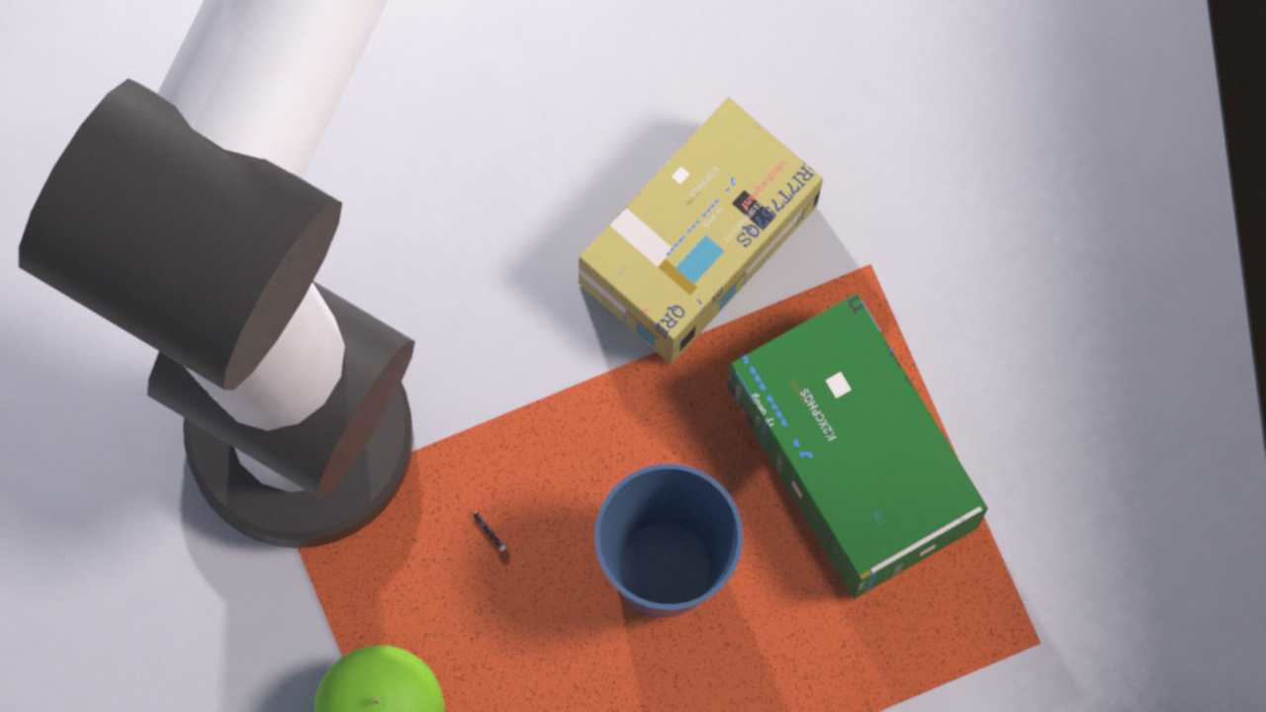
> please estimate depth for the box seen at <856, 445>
I'd say 8.7 ft.
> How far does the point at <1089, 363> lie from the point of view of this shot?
The camera is 9.0 ft from the point at <1089, 363>.
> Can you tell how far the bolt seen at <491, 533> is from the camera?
I'd say 8.9 ft.
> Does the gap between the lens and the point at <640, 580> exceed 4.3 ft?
yes
